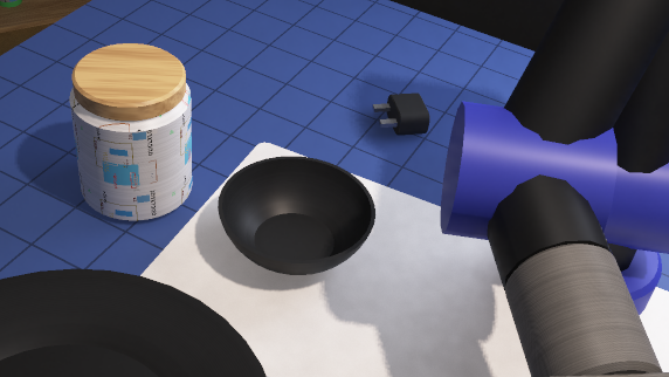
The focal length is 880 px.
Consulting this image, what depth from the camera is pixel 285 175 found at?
666mm

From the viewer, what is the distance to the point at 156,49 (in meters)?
0.63

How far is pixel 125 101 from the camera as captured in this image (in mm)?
581

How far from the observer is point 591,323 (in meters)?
0.42

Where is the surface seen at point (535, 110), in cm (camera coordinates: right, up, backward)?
(11.2, 4.3, -49.0)

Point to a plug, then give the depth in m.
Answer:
[405,114], 0.746 m

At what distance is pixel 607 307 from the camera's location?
42.6 centimetres

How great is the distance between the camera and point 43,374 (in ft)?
1.76

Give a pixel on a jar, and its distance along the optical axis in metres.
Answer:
[132, 130], 0.590 metres

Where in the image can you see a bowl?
(296, 214)

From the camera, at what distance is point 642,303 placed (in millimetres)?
609

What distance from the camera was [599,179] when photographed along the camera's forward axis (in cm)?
48.0

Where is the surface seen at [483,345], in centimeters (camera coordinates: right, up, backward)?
(10.1, -10.6, -59.3)

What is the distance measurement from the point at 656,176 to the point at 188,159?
32.5 centimetres
